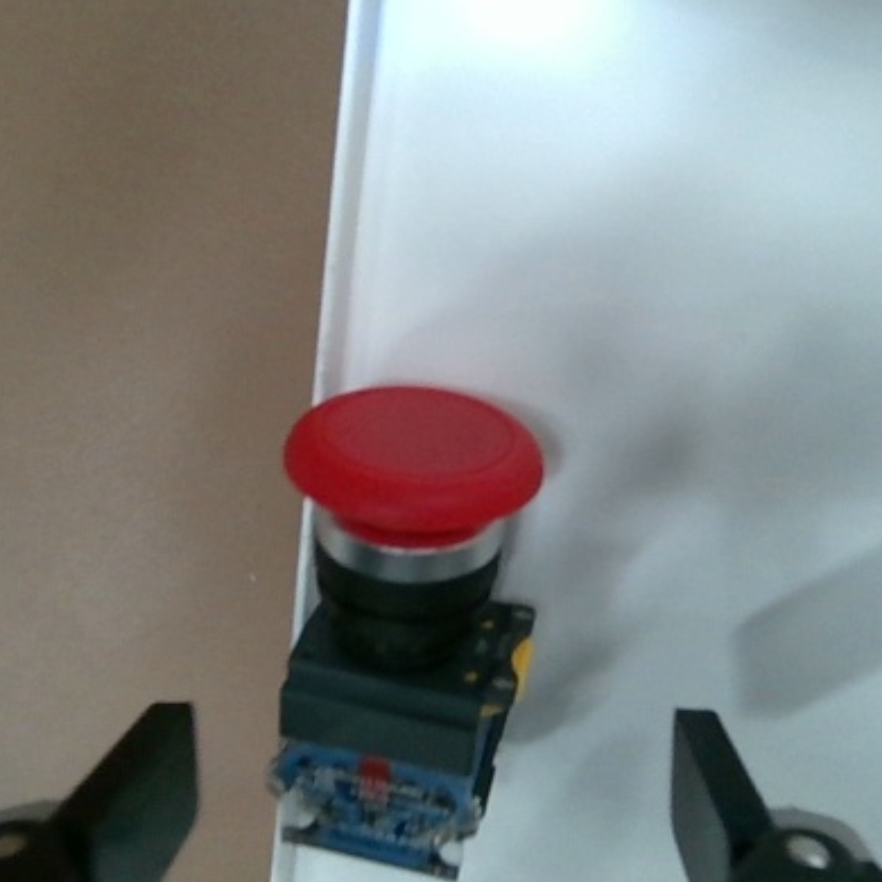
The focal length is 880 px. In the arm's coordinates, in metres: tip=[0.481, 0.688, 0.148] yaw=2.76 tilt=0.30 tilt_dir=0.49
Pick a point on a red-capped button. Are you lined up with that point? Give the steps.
Red-capped button: at (408, 620)
Going straight down, the gripper lands at: (490, 601)
Offset right in the picture ≈ -0.016 m
Offset up in the picture ≈ 0.004 m
Picture right, in the arm's axes = (cos(yaw), sin(yaw)) = (cos(2.76), sin(2.76)) = (-0.928, 0.372)
Picture up, in the arm's axes = (-sin(yaw), cos(yaw)) = (-0.372, -0.928)
Move = offset right × picture right + offset up × picture up = -0.016 × (-0.928, 0.372) + 0.004 × (-0.372, -0.928) = (0.013, -0.010) m
New position = tip + move = (0.481, 0.688) + (0.013, -0.010) = (0.494, 0.678) m
Length of the move = √(0.013² + (-0.010)²) = 0.016 m
Lined up (within 0.02 m)? 0.016 < 0.02, so yes
